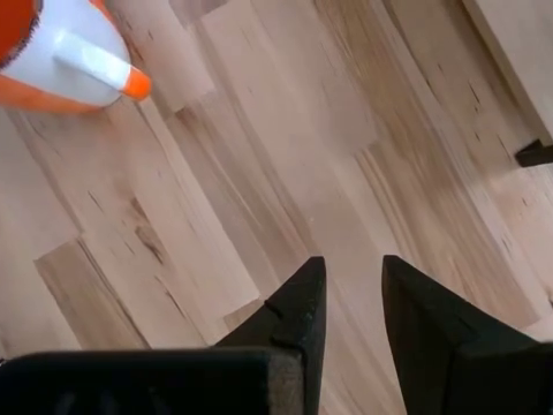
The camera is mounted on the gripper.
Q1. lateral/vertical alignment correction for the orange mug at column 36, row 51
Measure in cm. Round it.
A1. Left 14 centimetres, then up 6 centimetres.

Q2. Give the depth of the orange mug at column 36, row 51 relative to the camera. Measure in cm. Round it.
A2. 17 centimetres.

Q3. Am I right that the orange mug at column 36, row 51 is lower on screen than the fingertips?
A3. No.

